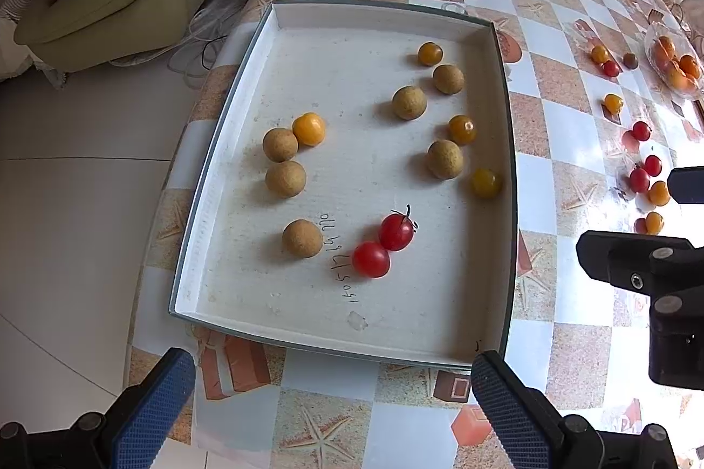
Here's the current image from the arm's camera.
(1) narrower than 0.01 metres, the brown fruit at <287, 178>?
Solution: no
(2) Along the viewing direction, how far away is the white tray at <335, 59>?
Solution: Its depth is about 0.261 metres.
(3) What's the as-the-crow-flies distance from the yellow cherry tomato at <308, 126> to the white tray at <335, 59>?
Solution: That's roughly 0.094 metres.
